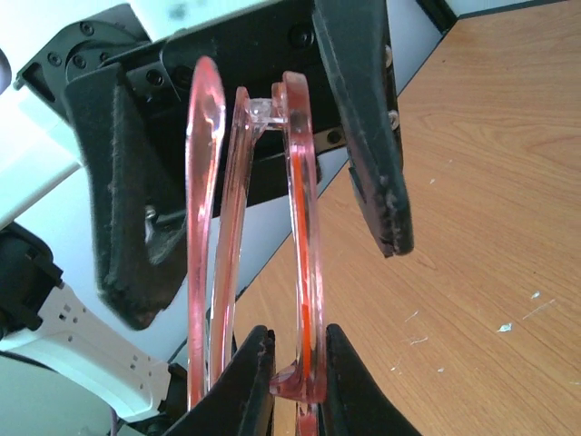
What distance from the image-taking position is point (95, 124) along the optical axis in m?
0.10

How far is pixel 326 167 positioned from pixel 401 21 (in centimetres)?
31.7

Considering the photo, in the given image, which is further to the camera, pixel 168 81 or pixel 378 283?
pixel 378 283

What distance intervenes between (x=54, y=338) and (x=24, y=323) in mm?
33

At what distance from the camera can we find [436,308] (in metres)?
0.37

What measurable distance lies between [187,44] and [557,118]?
1.378ft

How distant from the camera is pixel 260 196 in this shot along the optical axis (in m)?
0.15

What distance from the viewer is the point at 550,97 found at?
1.307ft

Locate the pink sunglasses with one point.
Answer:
(304, 272)

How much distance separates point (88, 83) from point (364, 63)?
0.266 feet

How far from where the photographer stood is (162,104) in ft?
0.42

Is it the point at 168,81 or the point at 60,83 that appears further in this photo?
the point at 60,83

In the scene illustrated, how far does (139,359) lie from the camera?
1.358 feet

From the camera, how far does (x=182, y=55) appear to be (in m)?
0.11

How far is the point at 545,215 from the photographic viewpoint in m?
0.34

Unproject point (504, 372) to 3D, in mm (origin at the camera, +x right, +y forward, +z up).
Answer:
(179, 294, -131)

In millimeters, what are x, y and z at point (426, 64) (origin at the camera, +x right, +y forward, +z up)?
(248, 642, 275)

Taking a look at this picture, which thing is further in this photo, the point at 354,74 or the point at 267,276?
the point at 267,276
